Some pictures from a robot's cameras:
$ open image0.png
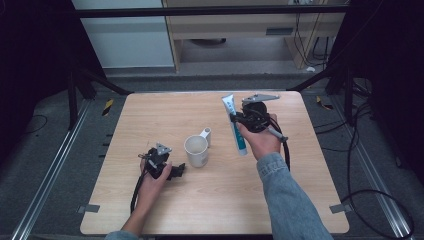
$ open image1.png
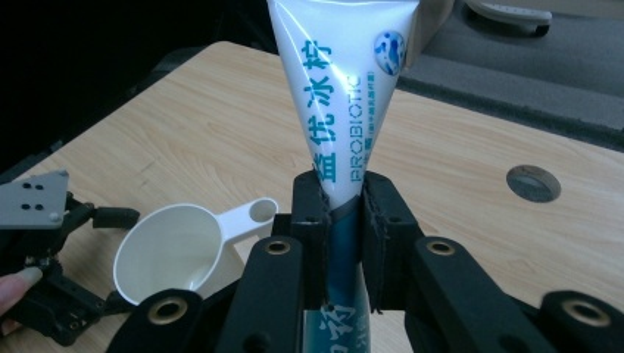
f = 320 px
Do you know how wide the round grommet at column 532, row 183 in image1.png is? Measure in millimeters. 49 mm
